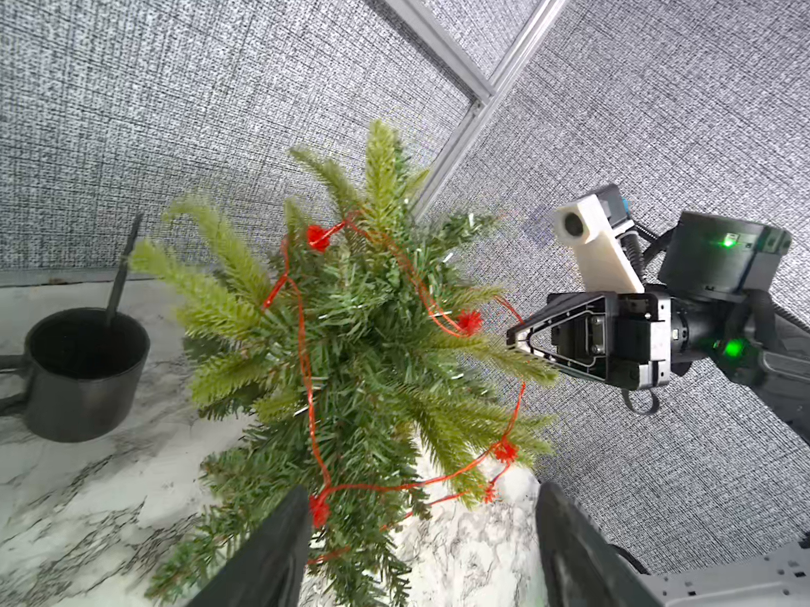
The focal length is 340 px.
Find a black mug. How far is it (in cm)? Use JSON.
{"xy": [79, 364], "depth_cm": 34.0}
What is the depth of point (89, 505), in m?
0.31
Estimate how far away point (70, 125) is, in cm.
36.4
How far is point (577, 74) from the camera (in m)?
0.68
